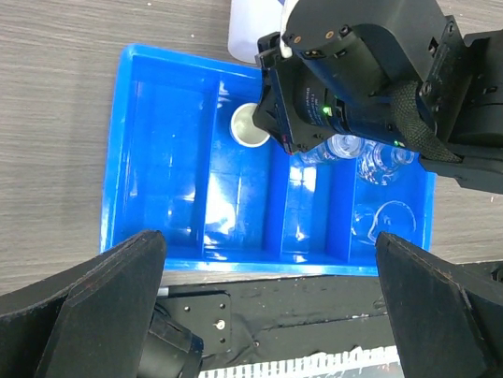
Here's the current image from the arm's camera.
left or right of the gripper, the white squeeze bottle at (256, 9)?
[1] right
[2] left
2
How far must the end effector move forward until its tips are level with the blue tray at (234, 207)?
[1] 5 inches
[2] 4 inches
[3] 3 inches
[4] 7 inches
4
hmm, the blue tray at (234, 207)... left of my hand or right?
[1] right
[2] left
2
